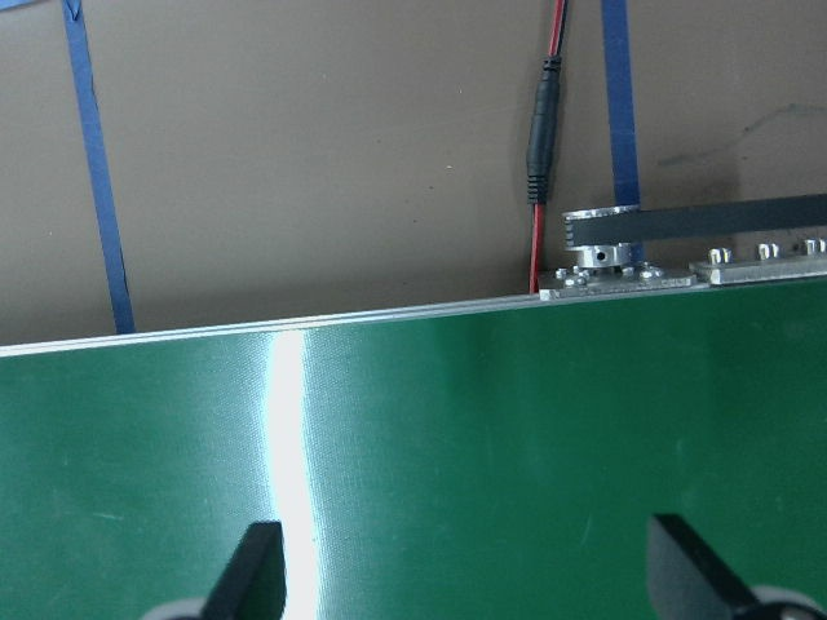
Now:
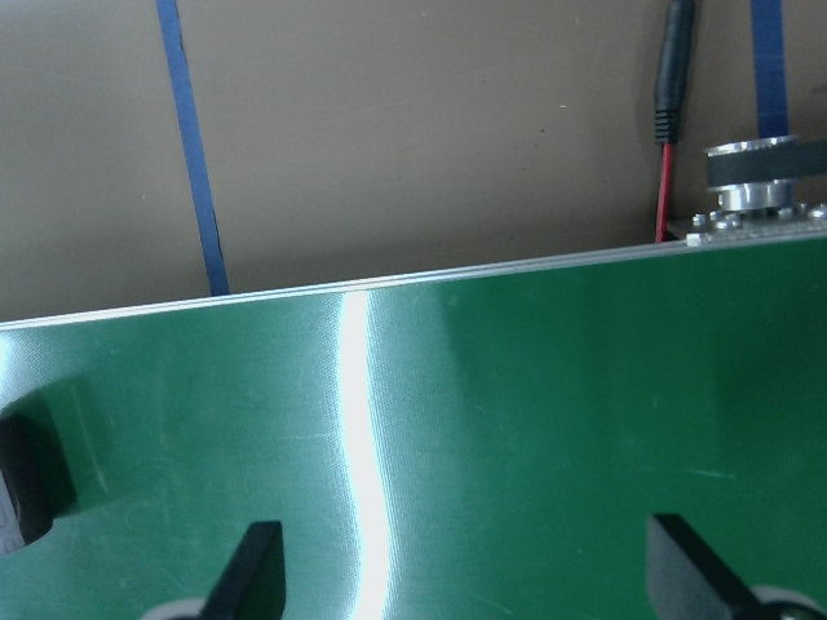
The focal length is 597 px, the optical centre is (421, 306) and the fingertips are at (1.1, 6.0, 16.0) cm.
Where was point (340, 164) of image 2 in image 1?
[245, 210]
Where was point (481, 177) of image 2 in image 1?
[377, 227]
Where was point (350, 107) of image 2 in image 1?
[255, 158]
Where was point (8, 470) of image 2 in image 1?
out of view
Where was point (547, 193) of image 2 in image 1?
[436, 243]
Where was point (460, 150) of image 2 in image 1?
[358, 202]
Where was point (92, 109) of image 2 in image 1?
[0, 145]
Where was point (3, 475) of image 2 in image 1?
out of view
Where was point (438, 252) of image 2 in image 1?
[339, 294]
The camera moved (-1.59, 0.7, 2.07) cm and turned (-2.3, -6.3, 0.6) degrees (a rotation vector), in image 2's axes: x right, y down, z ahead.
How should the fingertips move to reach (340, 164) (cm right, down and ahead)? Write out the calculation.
In image 1: (245, 210)
Lens distortion: small
Without the rotation = (245, 210) rotated by (2.3, 6.3, -0.6) degrees = (312, 190)
Parallax in x = 312 - 340 = -28 px
Pixels from centre = 312 - 421 = -109 px
Depth = (focal length * move right - pixels from centre * move ahead) / parallax = (597 * (-1.59) - (-109) * 2.07) / (-28) = (-949.23 - (-225.63)) / (-28) = -723.6 / (-28) = 25.8 cm
Right of the camera = (x - centre x) * depth / focal length = (340 - 421) * 25.8 / 597 = -3.5 cm
Down from the camera = (y - centre y) * depth / focal length = (164 - 306) * 25.8 / 597 = -6.1 cm
From the fingertips = (right, down, depth) - fingertips = (-3.5, -6.1, 25.8) - (1.1, 6.0, 16.0) = (-4.6, -12.1, 9.8) cm
Between the fingers? no
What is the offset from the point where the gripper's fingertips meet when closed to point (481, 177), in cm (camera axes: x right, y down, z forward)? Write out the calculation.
In image 1: (377, 227)
Lens distortion: small
Without the rotation = (377, 227) rotated by (2.3, 6.3, -0.6) degrees = (442, 203)
Parallax in x = 442 - 481 = -39 px
Pixels from centre = 442 - 421 = 21 px
Depth = (focal length * move right - pixels from centre * move ahead) / parallax = (597 * (-1.59) - 21 * 2.07) / (-39) = (-949.23 - 43.47) / (-39) = -992.7 / (-39) = 25.5 cm
Right of the camera = (x - centre x) * depth / focal length = (481 - 421) * 25.5 / 597 = 2.6 cm
Down from the camera = (y - centre y) * depth / focal length = (177 - 306) * 25.5 / 597 = -5.5 cm
From the fingertips = (right, down, depth) - fingertips = (2.6, -5.5, 25.5) - (1.1, 6.0, 16.0) = (1.5, -11.5, 9.5) cm
Between the fingers? no
